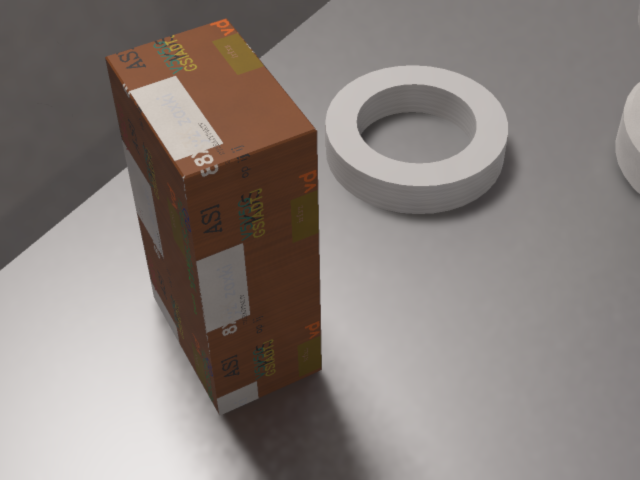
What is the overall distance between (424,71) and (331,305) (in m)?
0.193

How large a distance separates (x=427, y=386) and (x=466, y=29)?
31.9 cm

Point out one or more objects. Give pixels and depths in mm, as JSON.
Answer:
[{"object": "box", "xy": [224, 208], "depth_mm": 444}]

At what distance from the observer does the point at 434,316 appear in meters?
0.591

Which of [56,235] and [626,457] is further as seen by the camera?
[56,235]

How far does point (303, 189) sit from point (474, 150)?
0.708 feet

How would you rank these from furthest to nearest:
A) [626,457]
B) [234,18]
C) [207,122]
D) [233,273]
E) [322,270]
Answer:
[234,18]
[322,270]
[626,457]
[233,273]
[207,122]

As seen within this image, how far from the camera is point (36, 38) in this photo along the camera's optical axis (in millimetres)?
821

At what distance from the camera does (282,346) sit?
533 mm

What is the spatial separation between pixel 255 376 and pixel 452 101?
251mm

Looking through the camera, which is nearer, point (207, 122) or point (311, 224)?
point (207, 122)

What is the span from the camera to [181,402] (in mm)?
554

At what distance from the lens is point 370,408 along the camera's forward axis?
0.550m

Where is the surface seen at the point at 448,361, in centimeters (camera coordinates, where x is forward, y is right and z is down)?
(57.0, 7.0, 6.6)

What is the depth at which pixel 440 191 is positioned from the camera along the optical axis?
0.632 m

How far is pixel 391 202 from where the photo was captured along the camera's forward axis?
642 millimetres

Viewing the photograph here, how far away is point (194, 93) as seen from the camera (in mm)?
456

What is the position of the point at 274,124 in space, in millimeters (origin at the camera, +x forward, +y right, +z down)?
(442, -19, -49)
